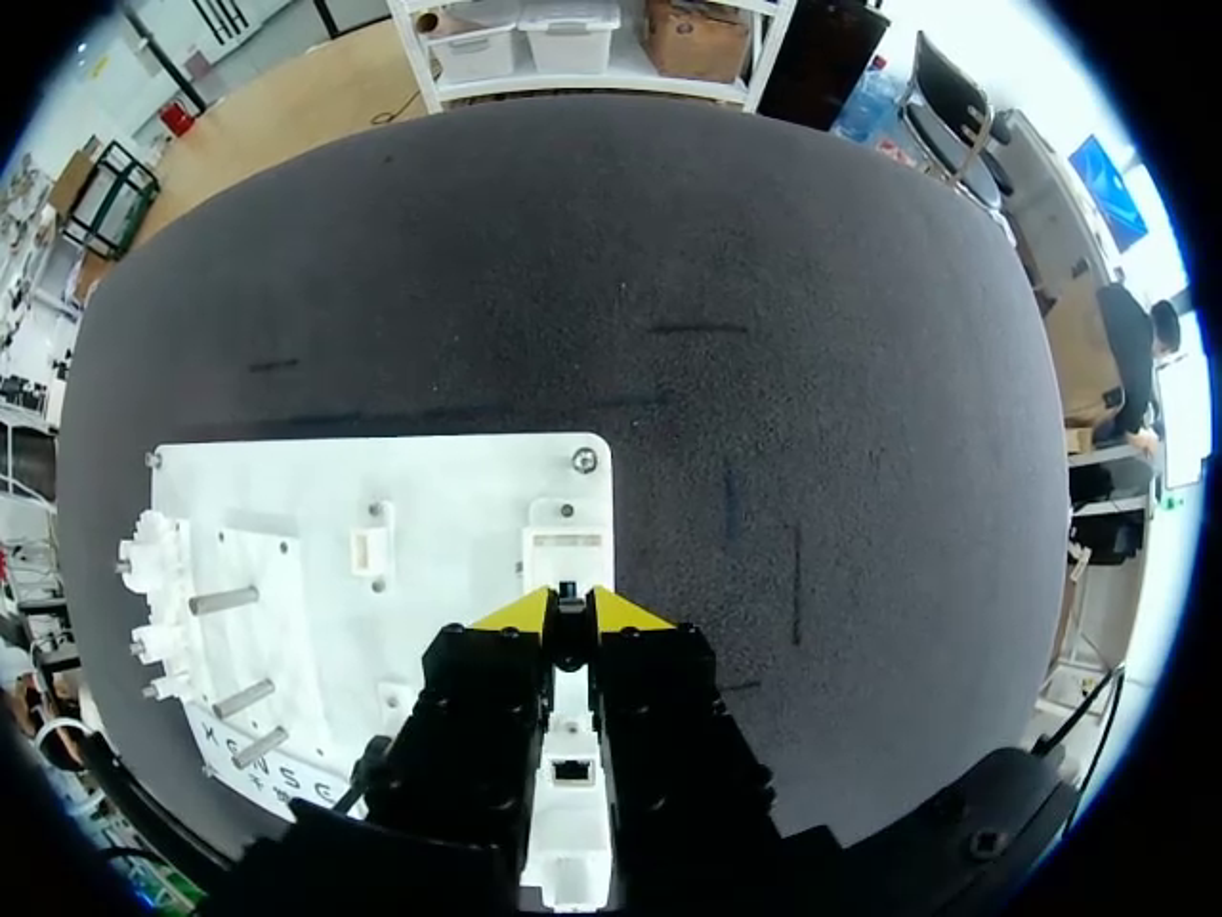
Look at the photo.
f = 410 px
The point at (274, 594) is 0.015 m above the table.
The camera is 0.160 m above the table.
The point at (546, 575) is 0.029 m above the table.
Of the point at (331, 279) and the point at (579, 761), the point at (579, 761) is higher.
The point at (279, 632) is 0.015 m above the table.
